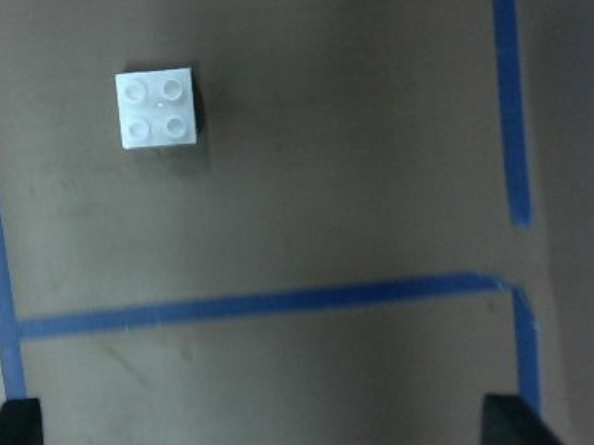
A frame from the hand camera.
hand lateral shift for the white block located at column 155, row 104 (cm; count left as positive): 4
the white block located at column 155, row 104 up/down from approach axis (gripper frame) (cm; use signs: + is up): 6
TCP approach distance the white block located at column 155, row 104 (cm): 14
